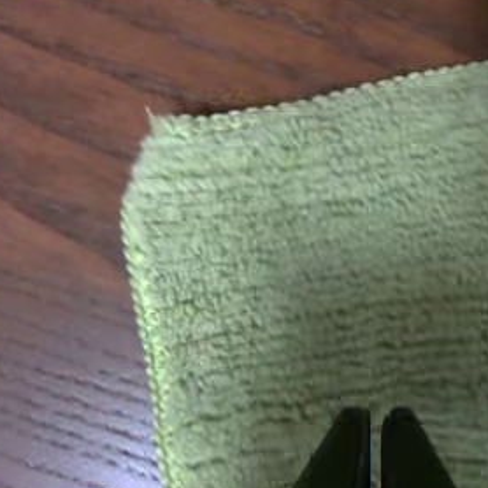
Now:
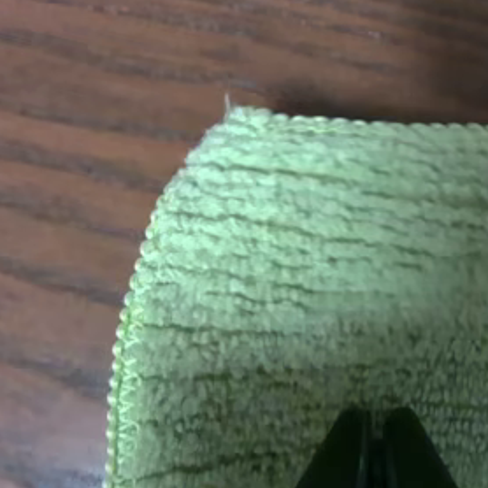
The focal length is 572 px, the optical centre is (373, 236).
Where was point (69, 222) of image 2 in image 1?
[160, 32]
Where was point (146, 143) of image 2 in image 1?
out of view
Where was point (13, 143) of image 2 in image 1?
out of view
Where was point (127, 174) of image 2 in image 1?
out of view
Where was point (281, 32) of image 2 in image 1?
out of view
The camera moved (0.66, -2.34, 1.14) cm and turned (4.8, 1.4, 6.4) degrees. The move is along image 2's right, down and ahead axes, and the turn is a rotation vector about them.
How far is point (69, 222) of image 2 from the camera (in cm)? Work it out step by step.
In image 1: (160, 32)
Lens distortion: small
With the camera's turn undone = (160, 32) rotated by (-4.8, -1.4, -6.4) degrees = (131, 108)
Disparity in y = 108 - 222 = -114 px
Pixels from centre = 108 - 236 = -128 px
Depth = (focal length * move down - pixels from centre * move ahead) / disparity = (572 * (-2.34) - (-128) * 1.14) / (-114) = (-1338.48 - (-145.92)) / (-114) = -1192.56 / (-114) = 10.5 cm
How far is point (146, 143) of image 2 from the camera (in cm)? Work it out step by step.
In image 1: out of view, so can't triangulate
Estimated depth ≈ 10.7 cm
